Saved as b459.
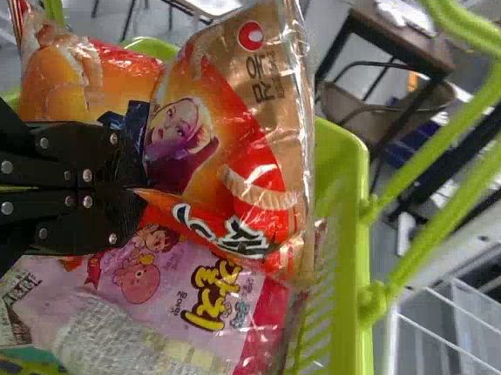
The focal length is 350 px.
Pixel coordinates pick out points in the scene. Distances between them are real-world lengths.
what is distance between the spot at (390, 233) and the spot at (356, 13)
1.32 metres

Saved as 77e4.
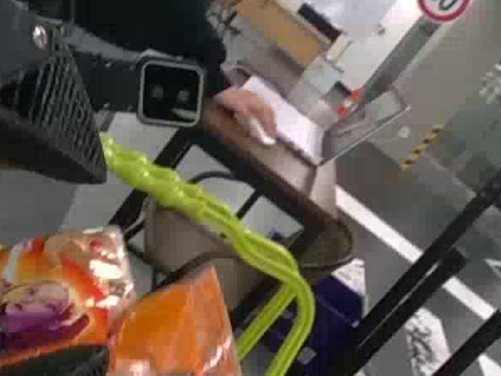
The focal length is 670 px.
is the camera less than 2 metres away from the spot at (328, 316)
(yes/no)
No

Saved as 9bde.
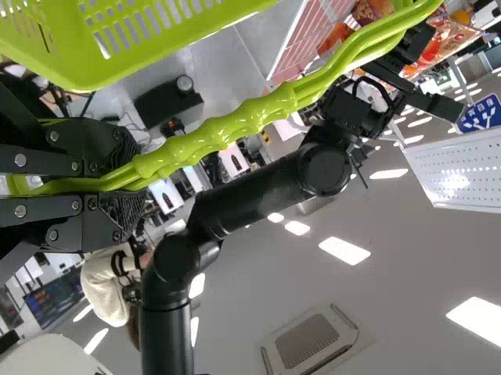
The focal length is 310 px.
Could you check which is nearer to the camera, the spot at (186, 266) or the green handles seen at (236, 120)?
The green handles seen at (236, 120)

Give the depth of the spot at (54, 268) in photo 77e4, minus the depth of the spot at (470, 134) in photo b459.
-1.24 metres

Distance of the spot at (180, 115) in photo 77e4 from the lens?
0.51 metres

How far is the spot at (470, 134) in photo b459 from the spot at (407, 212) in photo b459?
0.61 metres

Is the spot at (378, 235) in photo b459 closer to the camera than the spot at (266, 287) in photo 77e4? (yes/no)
No

